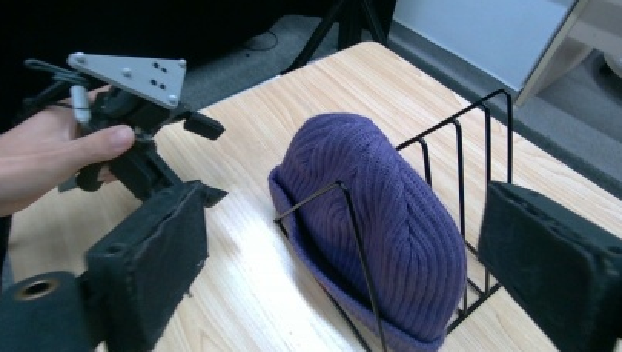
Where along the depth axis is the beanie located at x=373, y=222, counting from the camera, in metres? ~0.219 metres.
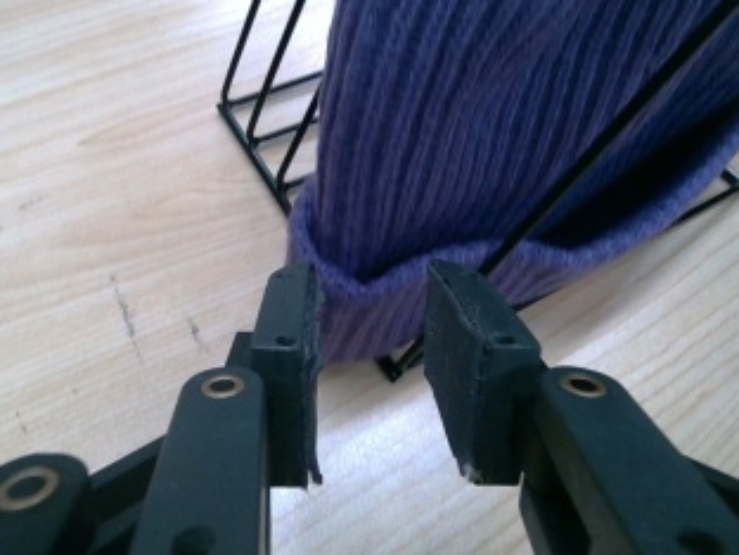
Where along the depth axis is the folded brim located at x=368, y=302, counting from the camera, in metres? ~0.133 metres.
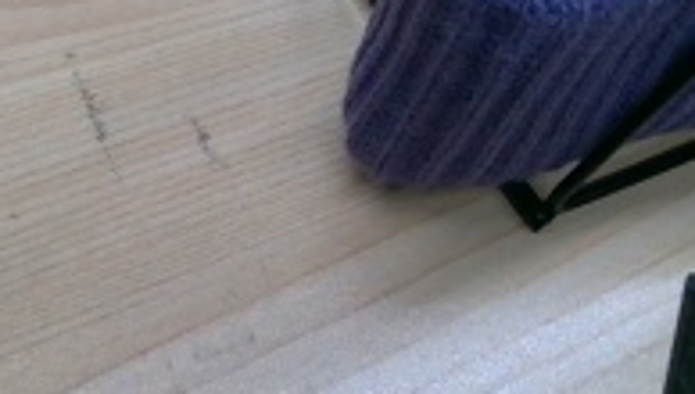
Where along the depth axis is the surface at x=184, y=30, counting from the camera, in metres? ~0.193 metres.
